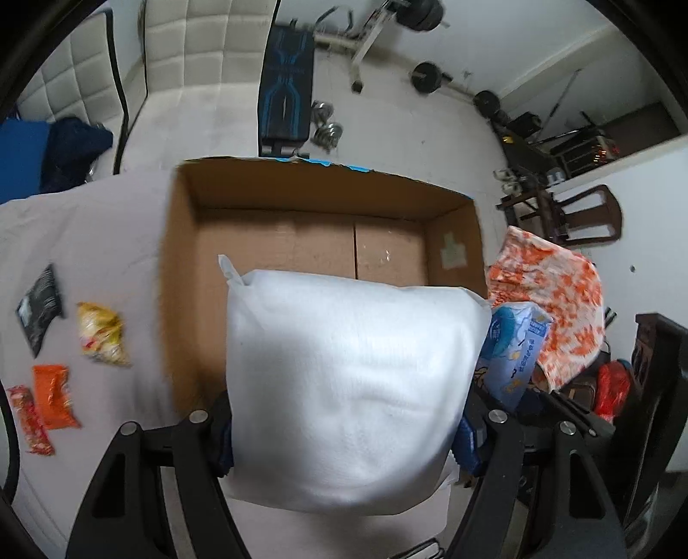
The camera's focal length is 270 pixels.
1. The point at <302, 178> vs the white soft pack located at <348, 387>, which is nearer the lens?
The white soft pack located at <348, 387>.
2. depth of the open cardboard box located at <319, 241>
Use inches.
Approximately 13.2in.
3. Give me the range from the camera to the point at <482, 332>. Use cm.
Approximately 8.9cm.
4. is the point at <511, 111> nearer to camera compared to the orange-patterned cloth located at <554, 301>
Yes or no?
No.
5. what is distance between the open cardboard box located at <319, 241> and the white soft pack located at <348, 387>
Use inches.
Approximately 11.0in.
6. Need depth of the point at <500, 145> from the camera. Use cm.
Approximately 196.6cm.
